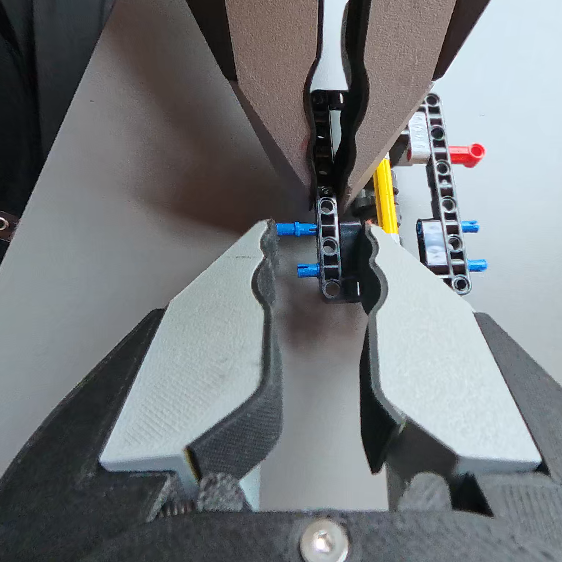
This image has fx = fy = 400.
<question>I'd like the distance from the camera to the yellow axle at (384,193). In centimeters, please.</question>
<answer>15.1 cm</answer>
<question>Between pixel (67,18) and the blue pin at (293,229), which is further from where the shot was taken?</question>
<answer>pixel (67,18)</answer>
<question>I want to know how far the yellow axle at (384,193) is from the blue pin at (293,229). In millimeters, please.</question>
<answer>38 mm</answer>
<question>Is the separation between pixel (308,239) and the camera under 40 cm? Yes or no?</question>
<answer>yes</answer>
